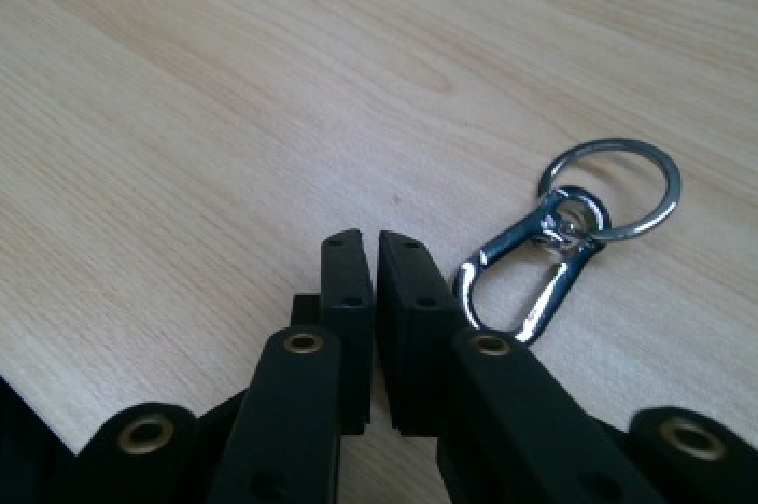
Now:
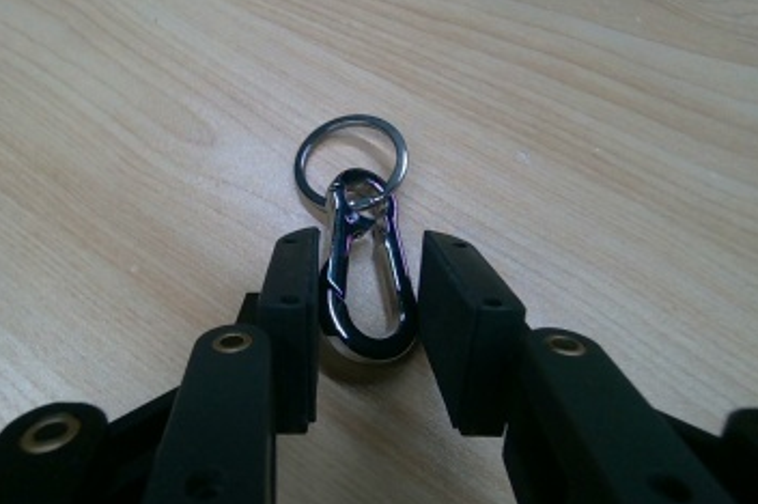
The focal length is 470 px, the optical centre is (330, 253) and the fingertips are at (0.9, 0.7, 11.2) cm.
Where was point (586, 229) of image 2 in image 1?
out of view
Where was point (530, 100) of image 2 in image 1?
out of view
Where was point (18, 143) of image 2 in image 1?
[270, 90]
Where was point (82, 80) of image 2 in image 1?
[318, 36]
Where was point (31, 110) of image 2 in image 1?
[278, 63]
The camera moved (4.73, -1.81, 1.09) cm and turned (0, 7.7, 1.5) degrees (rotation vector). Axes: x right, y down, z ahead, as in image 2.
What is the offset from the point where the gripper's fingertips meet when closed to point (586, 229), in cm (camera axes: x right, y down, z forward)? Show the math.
Match in image 1: out of view, so can't triangulate
Depth ~ 12.3 cm
Right of the camera = (x - centre x) * depth / focal length = (586 - 330) * 12.3 / 470 = 6.7 cm
Down from the camera = (y - centre y) * depth / focal length = (229 - 253) * 12.3 / 470 = -0.6 cm
From the fingertips = (right, down, depth) - fingertips = (6.7, -0.6, 12.3) - (0.9, 0.7, 11.2) = (5.8, -1.3, 1.1) cm
Between the fingers? no
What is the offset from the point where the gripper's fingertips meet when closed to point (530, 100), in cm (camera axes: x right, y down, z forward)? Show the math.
Match in image 1: out of view, so can't triangulate
Depth ~ 14.0 cm
Right of the camera = (x - centre x) * depth / focal length = (530 - 330) * 14.0 / 470 = 6.0 cm
Down from the camera = (y - centre y) * depth / focal length = (100 - 253) * 14.0 / 470 = -4.6 cm
From the fingertips = (right, down, depth) - fingertips = (6.0, -4.6, 14.0) - (0.9, 0.7, 11.2) = (5.1, -5.3, 2.8) cm
Between the fingers? no
